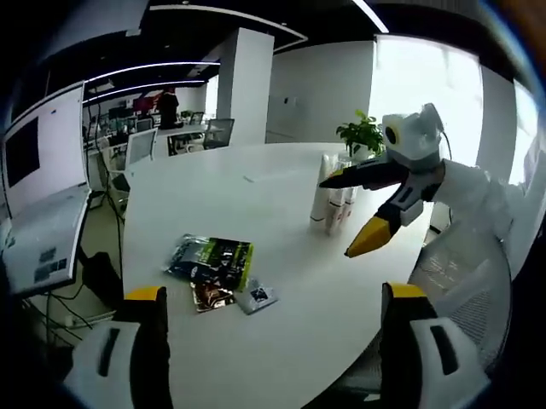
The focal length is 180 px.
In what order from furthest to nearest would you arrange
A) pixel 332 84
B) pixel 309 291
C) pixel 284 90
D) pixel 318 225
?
pixel 284 90
pixel 332 84
pixel 318 225
pixel 309 291

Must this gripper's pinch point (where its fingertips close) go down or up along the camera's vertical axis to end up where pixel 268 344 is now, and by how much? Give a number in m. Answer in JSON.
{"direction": "down", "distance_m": 0.136}

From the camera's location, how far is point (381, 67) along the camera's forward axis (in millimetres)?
1752

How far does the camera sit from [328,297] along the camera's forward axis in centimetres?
25.9

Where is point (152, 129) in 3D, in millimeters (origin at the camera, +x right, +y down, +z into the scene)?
(-1203, -728, 1336)

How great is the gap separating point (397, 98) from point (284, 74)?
2323 millimetres

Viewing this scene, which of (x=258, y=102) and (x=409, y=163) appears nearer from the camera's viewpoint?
(x=409, y=163)

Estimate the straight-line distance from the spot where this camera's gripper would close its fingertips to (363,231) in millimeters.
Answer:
94

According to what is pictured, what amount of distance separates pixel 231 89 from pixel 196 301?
300.1cm

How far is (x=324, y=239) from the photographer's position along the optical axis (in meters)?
0.39

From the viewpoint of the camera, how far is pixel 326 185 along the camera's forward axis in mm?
285

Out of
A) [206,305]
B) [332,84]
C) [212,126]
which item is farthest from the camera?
[332,84]

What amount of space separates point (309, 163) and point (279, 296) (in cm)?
78.2

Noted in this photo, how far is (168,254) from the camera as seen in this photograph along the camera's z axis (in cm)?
30.5

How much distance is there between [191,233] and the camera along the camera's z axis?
0.37 meters

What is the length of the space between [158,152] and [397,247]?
243.3 cm

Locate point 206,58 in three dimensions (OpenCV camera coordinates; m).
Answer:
(-1.885, -3.944, 3.368)

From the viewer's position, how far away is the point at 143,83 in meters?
3.49

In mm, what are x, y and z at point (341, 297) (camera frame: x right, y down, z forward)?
(109, 155, 258)

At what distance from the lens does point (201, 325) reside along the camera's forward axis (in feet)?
0.64

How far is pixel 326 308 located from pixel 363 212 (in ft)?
1.18

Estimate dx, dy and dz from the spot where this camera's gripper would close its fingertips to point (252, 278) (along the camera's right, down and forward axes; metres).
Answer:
(-0.038, 0.074, 0.162)

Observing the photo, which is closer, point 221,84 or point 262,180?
point 262,180

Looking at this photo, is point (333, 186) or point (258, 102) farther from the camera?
point (258, 102)

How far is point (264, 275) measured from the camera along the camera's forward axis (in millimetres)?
295

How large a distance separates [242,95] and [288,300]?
304.3cm

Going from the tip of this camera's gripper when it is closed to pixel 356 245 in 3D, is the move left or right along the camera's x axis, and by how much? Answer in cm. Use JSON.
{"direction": "right", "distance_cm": 7.6}
